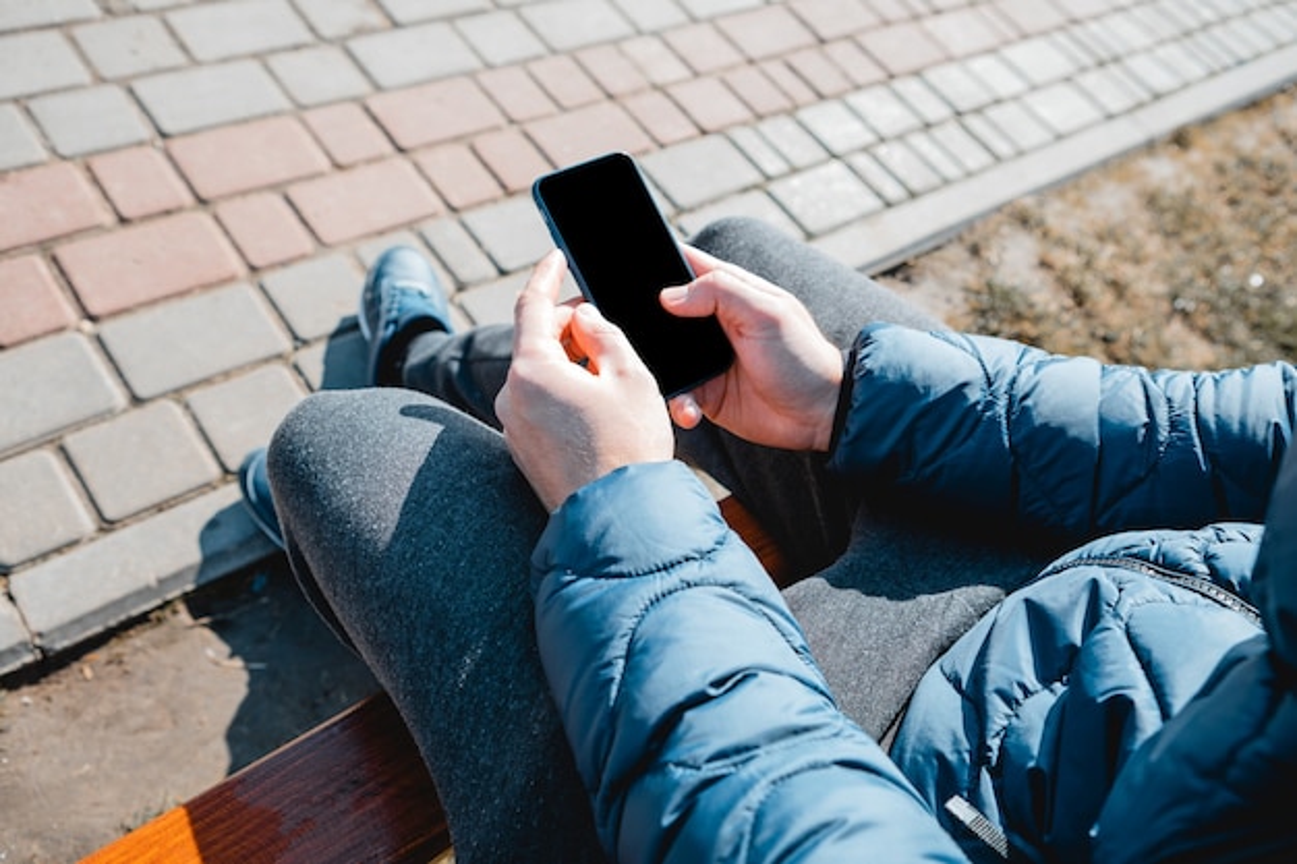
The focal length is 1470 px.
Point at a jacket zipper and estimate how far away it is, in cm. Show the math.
Position in the image: (1167, 579)
Opposite edges: (1047, 568), (1260, 614)
Apparent size = sqrt((1260 - 1047)^2 + (614 - 568)^2) = 218 px
Physical size: about 9.7 cm
Distance = focal length * physical size / apparent size = 1470 * 9.7 / 218 = 65.4 cm
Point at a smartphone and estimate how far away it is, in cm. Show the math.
Position in the image: (630, 266)
Opposite edges: (570, 166), (701, 382)
Apparent size = sqrt((701 - 570)^2 + (382 - 166)^2) = 253 px
Physical size: about 14.4 cm
Distance = focal length * physical size / apparent size = 1470 * 14.4 / 253 = 83.7 cm
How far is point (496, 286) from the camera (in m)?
1.23
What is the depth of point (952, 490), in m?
0.79
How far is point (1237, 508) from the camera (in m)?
0.75
